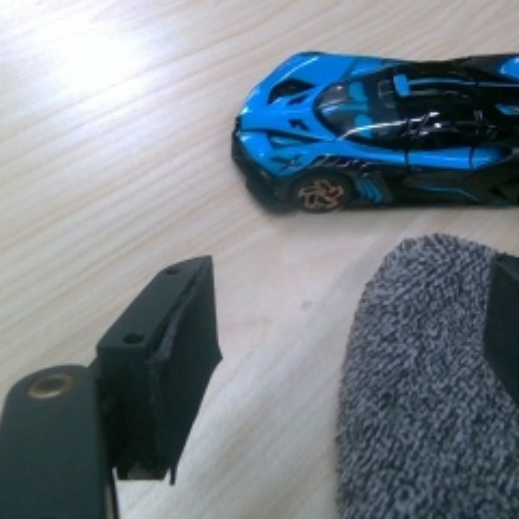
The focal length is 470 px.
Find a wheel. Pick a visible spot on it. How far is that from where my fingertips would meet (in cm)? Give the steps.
Where the fingertips would meet: pixel (347, 290), depth ≈ 11.4 cm
Wheel: pixel (321, 191), depth ≈ 17.2 cm
Ahead = object depth - fingertip depth = 17.2 - 11.4 = 5.8 cm
Right of the fingertips ≈ -0.5 cm
Down from the fingertips ≈ -3.3 cm
Distance = √(ahead² + right² + down²) = √(5.8² + (-0.5)² + (-3.3)²) = 6.7 cm
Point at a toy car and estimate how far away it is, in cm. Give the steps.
Pixel: (494, 128)
Opposite edges: (429, 62), (438, 202)
Apparent size = √((438 - 429)² + (202 - 62)²) = 140 px
Actual size ≈ 5.5 cm
Depth = focal length · actual size / apparent size = 470 · 5.5 / 140 = 18.5 cm
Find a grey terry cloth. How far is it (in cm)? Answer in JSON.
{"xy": [446, 457], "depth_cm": 10.1}
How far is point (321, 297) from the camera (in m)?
0.164
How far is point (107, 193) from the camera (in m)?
0.181
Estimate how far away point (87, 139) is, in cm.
19.4
